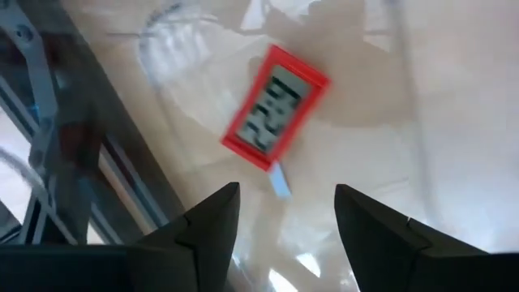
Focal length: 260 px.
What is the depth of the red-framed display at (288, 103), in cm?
14.2
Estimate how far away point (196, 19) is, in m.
0.146
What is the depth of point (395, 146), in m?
0.149
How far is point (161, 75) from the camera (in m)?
0.164
